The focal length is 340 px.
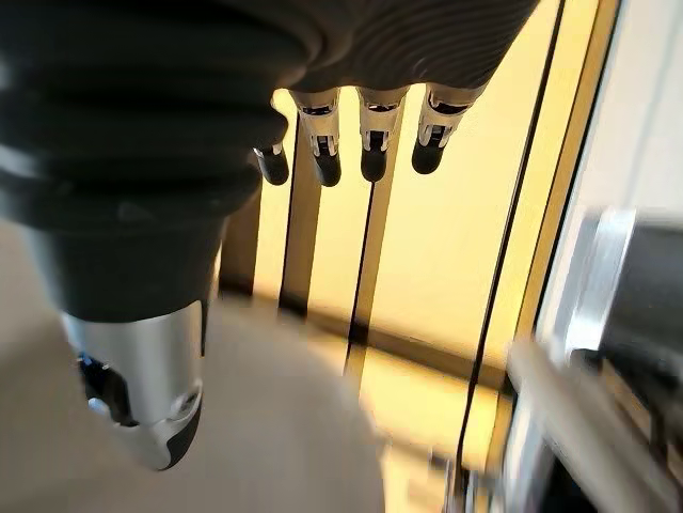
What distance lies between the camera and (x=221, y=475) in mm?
145

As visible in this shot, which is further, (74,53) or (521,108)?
(521,108)

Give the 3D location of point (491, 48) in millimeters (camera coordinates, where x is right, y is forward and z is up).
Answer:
(39, 79, 52)

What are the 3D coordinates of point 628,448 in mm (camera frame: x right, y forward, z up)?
(148, 163, -86)

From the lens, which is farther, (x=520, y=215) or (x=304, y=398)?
(x=520, y=215)

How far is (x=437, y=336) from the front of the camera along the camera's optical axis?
67.4 cm

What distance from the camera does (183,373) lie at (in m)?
0.070

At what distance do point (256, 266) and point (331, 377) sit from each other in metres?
0.672

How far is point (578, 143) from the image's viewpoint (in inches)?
21.21

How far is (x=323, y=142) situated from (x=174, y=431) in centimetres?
12.7

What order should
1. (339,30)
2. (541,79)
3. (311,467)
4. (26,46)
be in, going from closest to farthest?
1. (26,46)
2. (339,30)
3. (311,467)
4. (541,79)

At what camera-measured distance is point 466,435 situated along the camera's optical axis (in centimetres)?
67.7

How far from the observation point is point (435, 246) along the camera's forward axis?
0.657m

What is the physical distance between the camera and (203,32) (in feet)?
0.149

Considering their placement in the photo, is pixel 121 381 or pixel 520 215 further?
pixel 520 215

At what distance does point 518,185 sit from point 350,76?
1.997 feet

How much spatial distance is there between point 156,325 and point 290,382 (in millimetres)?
123

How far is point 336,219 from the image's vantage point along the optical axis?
2.436ft

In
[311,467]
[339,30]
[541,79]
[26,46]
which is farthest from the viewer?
[541,79]

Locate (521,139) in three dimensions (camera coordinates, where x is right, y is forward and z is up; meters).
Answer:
(0.334, 0.578, 0.227)

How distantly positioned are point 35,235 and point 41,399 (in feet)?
0.442

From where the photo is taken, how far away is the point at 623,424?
17.4 cm

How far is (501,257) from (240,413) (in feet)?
1.911
